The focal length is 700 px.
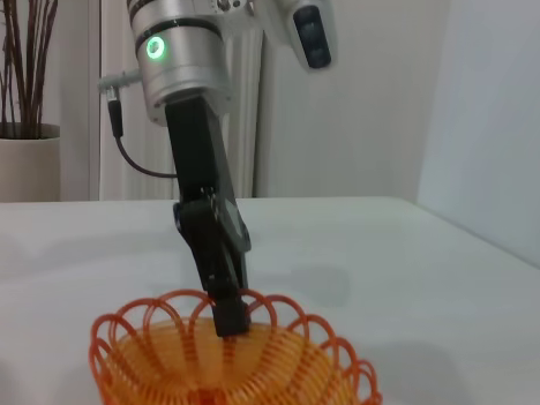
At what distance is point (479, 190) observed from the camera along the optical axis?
2.550 ft

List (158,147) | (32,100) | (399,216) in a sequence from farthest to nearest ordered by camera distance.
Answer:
1. (32,100)
2. (158,147)
3. (399,216)

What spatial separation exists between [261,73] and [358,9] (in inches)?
21.66

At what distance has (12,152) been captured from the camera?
7.323 ft

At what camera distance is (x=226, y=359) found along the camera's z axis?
38.9 centimetres

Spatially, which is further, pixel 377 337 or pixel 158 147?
pixel 158 147

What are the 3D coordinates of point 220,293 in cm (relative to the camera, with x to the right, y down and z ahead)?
(-2.6, 4.9, 37.3)

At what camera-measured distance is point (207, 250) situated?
0.371 metres

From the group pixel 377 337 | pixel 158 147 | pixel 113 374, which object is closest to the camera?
pixel 113 374

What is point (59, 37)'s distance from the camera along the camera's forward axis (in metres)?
1.855

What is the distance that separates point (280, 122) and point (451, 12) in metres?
0.888

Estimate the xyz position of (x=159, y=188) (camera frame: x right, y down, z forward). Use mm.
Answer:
(-286, -36, 1809)

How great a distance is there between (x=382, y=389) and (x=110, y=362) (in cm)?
17.2

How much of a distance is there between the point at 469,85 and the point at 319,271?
0.310 meters

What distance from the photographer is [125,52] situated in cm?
168.3

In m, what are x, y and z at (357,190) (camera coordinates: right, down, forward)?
(0.163, -0.022, 1.307)

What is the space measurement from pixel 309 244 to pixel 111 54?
115.2 cm

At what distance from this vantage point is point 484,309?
1.883 feet

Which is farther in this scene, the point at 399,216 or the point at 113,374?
the point at 399,216

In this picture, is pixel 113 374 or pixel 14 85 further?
pixel 14 85

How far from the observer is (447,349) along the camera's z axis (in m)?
0.499

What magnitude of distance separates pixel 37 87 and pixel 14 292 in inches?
78.13

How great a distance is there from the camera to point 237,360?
38.8 centimetres
